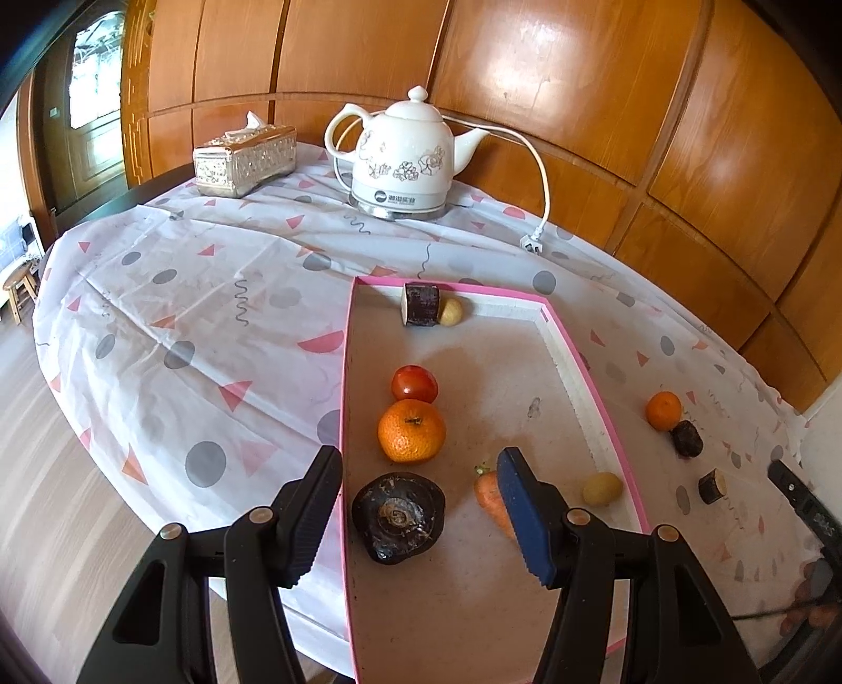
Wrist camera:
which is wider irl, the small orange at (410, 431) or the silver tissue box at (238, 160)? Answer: the silver tissue box
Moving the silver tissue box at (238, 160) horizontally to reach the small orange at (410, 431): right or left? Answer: right
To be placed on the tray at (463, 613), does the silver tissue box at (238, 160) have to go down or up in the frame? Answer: down
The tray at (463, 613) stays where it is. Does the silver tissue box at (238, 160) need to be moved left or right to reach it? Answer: right
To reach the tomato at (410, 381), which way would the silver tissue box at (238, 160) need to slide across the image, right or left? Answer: right
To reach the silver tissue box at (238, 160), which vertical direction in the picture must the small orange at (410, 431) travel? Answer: up
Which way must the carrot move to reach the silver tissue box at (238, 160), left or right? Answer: left
